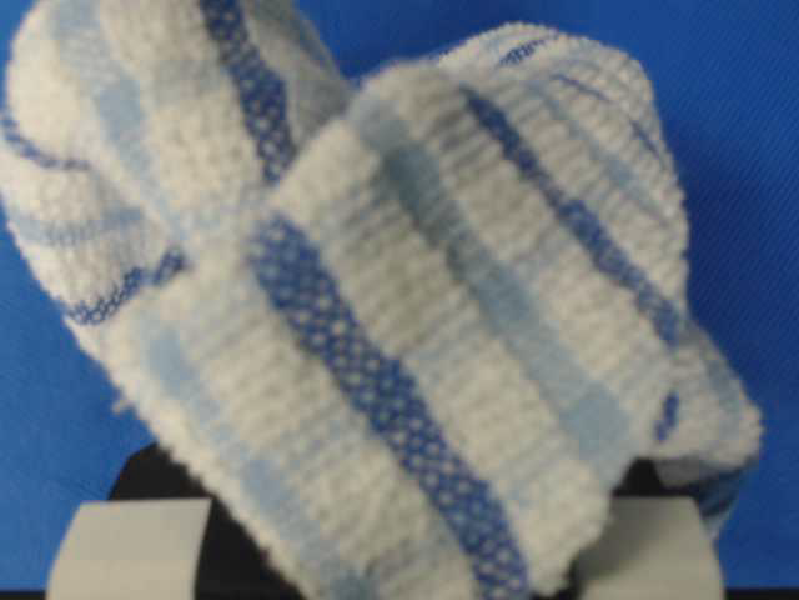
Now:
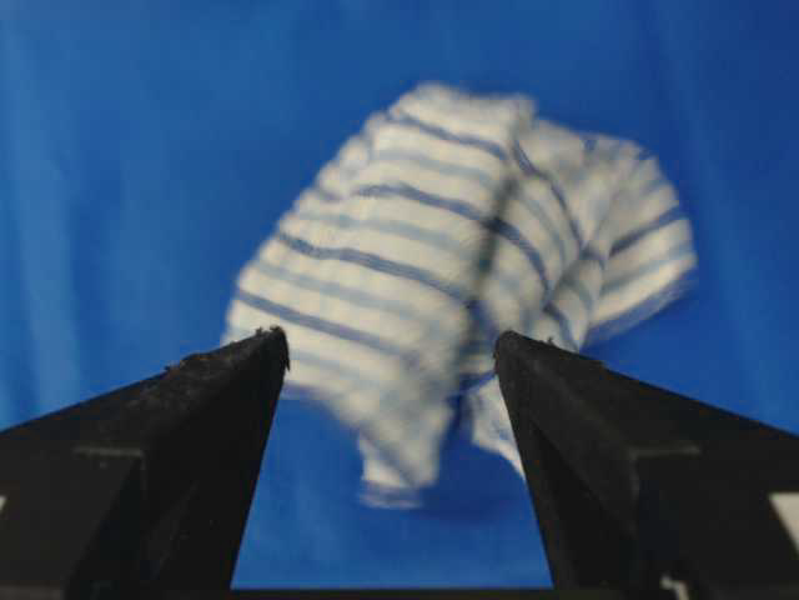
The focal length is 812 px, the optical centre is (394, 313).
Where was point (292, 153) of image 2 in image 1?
out of view
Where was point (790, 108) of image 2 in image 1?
out of view
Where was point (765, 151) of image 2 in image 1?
out of view
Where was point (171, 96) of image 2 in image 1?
out of view
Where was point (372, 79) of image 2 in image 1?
out of view
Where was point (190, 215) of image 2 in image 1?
out of view
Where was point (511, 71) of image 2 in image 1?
out of view
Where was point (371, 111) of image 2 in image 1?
out of view
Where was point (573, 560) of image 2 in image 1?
on the gripper
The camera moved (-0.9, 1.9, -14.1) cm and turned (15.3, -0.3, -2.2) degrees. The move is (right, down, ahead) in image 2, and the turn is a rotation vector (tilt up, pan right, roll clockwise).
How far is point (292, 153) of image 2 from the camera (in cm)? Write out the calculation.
Match in image 1: out of view, so can't triangulate
Estimated depth ≈ 32.4 cm
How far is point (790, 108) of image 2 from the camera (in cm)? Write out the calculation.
Match in image 1: out of view, so can't triangulate
Estimated depth ≈ 33.0 cm
